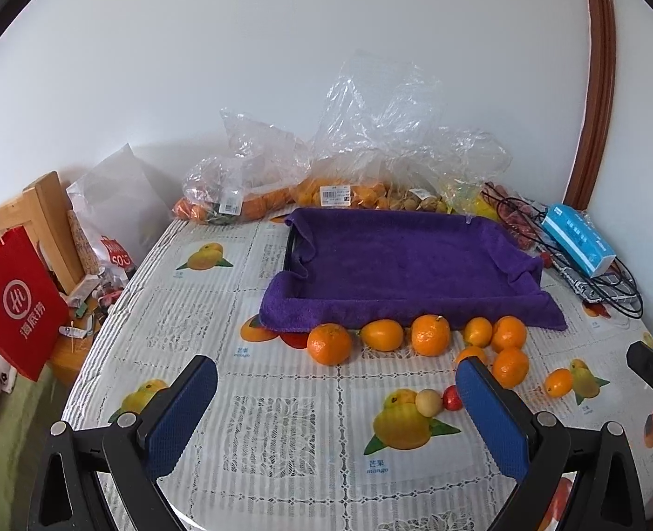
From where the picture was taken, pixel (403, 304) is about 0.283 m away.
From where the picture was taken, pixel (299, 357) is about 0.273 m away.
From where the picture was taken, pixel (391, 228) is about 0.450 m away.
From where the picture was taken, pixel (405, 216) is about 0.444 m away.
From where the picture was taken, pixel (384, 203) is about 0.496 m away.
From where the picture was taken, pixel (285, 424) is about 0.213 m away.
